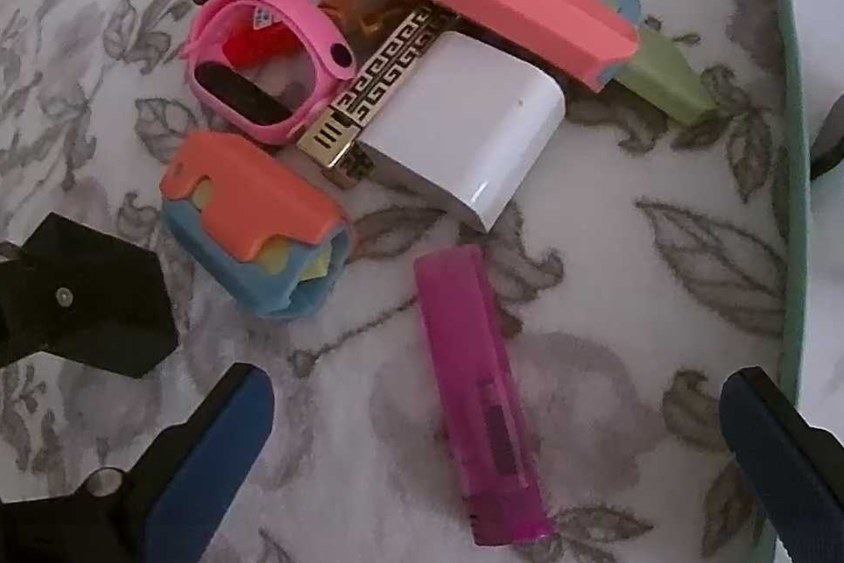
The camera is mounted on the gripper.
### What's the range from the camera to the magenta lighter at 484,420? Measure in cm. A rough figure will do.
around 13 centimetres

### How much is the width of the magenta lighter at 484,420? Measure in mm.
around 19 millimetres

